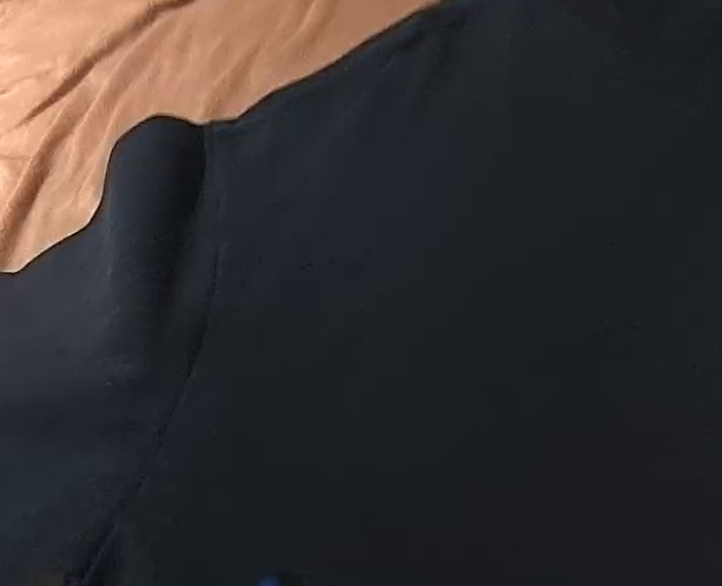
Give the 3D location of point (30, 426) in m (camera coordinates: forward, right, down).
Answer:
(0.201, -0.113, 0.044)

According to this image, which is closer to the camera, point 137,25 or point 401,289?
point 401,289

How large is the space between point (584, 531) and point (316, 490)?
0.067 meters

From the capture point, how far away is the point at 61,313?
0.228 meters

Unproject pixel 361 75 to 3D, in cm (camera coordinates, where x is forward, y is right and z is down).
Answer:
(24.6, 0.4, -8.5)

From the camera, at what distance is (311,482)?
0.522 ft

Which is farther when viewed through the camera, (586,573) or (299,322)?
(299,322)

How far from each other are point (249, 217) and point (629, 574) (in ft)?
0.532

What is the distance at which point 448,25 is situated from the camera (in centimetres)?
24.5

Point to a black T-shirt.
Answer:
[486,352]

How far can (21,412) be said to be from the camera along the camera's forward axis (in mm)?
203

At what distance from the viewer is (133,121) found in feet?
0.979

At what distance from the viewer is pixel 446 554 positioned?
0.137 m

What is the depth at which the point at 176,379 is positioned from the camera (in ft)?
0.639

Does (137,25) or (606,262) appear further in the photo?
(137,25)

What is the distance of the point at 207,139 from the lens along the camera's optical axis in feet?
0.852

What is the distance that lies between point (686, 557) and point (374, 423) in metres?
0.083

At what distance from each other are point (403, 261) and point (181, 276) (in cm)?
8.0
